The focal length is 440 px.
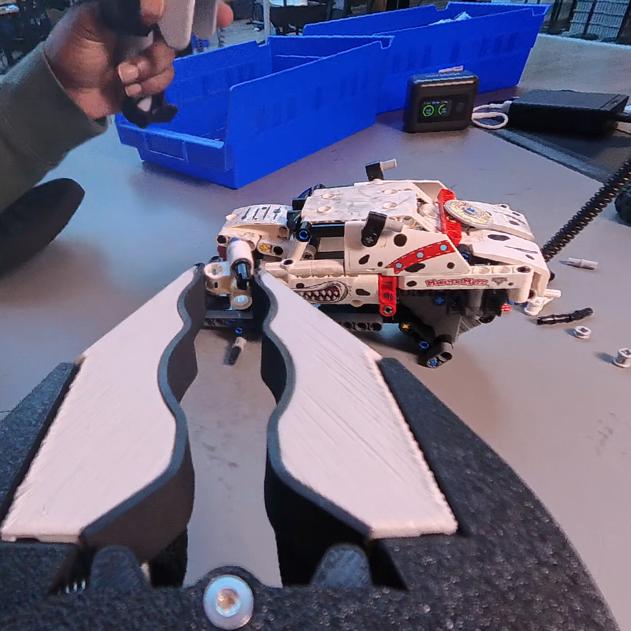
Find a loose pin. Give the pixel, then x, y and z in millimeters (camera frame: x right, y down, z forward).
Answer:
(234,349), at (-53, 21, 263)

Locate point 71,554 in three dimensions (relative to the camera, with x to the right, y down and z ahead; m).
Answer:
(-0.034, 0.033, 0.055)

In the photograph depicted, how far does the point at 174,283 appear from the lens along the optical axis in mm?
117

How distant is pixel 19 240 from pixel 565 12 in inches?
244.33

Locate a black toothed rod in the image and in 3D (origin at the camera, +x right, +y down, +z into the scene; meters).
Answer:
(597,204), at (0.120, -0.050, 0.226)

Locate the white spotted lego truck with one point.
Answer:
[391,247]

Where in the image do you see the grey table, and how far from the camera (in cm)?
[562,447], 22.7 cm

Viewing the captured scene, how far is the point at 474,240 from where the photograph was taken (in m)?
0.225

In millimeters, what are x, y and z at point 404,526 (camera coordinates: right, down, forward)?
(12, 31, 68)

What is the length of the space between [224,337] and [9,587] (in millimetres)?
233

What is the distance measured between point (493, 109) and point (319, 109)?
0.251 meters

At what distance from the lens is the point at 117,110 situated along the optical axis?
0.345m

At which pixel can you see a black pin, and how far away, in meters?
(244, 271), 0.133 meters

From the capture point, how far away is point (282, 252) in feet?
0.788

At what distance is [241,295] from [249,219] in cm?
11.6

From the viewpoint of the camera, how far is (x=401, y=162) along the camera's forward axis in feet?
1.704

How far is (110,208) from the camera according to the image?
44.0 centimetres

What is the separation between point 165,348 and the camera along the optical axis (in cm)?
9.4

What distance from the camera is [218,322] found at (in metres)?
0.279
